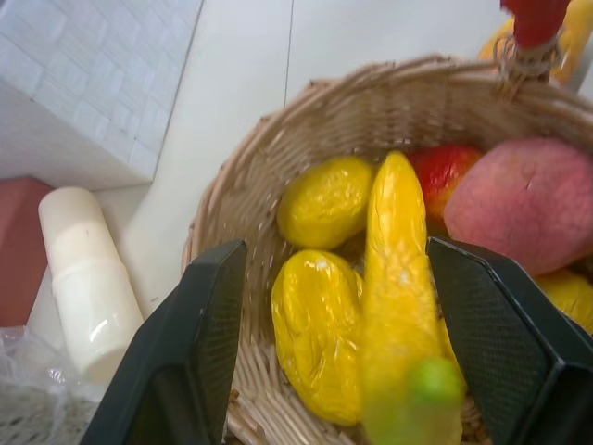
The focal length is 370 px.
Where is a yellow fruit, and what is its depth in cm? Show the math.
Position in the image: (318, 289)
Edges: (315, 413), (317, 251)
Size in the image = sqrt((317 - 315)^2 + (413 - 251)^2) = 162 px
Actual size: about 8.0 cm
Depth = focal length * actual size / size in the image = 370 * 8.0 / 162 = 18.3 cm
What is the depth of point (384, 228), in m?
0.177
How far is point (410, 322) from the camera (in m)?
0.154
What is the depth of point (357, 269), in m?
0.218
